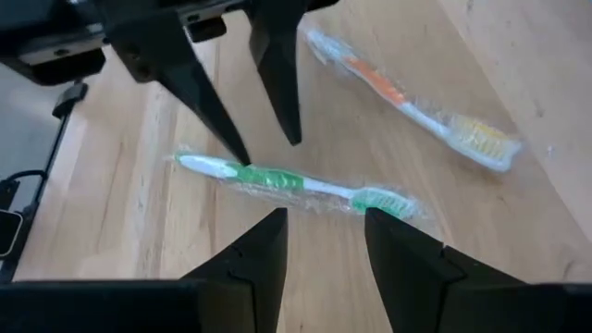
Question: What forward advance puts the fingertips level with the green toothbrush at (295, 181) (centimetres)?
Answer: 7.6 cm

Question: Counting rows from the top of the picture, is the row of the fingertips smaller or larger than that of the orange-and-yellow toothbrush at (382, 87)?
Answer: Larger

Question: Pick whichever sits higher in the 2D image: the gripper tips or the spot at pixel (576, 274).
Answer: The gripper tips

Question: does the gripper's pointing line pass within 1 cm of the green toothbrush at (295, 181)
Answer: No

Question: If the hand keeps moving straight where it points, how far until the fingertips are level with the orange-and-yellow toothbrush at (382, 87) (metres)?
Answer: 0.103 m

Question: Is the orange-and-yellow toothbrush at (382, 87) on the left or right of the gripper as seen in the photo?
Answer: Right

